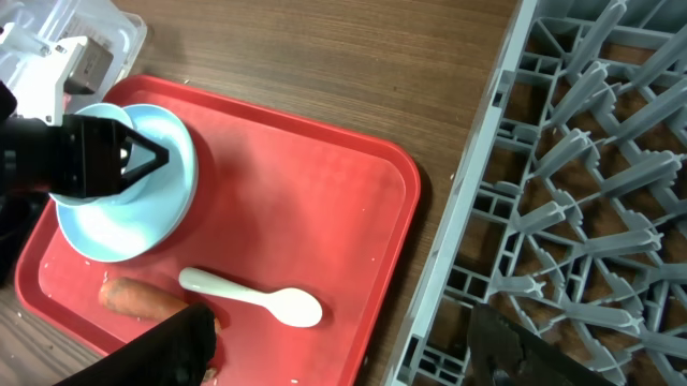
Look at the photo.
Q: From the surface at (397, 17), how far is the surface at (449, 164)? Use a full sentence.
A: Measured in 3D, the distance from the surface at (397, 17) to the surface at (449, 164) is 18.4 centimeters.
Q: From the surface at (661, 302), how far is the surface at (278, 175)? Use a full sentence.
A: Measured in 3D, the distance from the surface at (661, 302) to the surface at (278, 175) is 34.3 centimeters.
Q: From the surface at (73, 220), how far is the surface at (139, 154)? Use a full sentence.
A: Measured in 3D, the distance from the surface at (73, 220) to the surface at (139, 154) is 13.6 centimeters.
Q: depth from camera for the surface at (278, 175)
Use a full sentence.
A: The surface at (278, 175) lies at roughly 37.3 centimeters from the camera.
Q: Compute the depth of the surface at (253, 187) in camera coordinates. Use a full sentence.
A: The surface at (253, 187) appears at a camera distance of 37.6 centimeters.
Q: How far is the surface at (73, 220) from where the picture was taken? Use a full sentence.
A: The estimated depth of the surface at (73, 220) from the camera is 40.5 centimeters.
